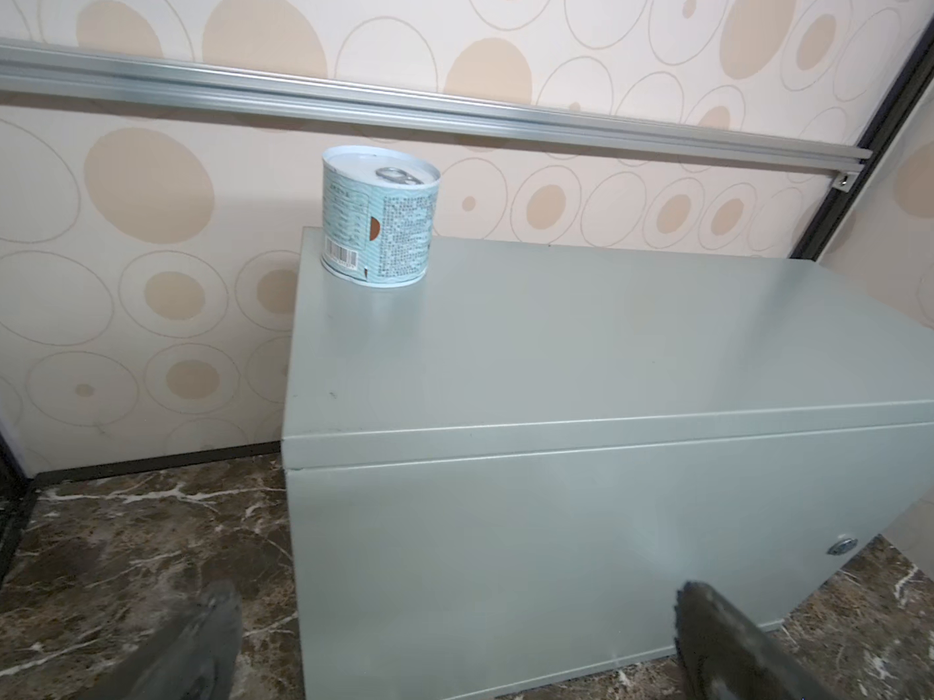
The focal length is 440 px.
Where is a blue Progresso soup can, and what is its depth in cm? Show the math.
Pixel: (378, 183)
Edges: (323, 209), (432, 225)
Apparent size = √((432 − 323)² + (225 − 209)²) = 110 px
True size ≈ 6.7 cm
Distance = focal length × true size / apparent size = 440 × 6.7 / 110 = 26.8 cm
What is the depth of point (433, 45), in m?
0.44
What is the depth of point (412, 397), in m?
0.21
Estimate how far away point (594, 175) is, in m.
0.59
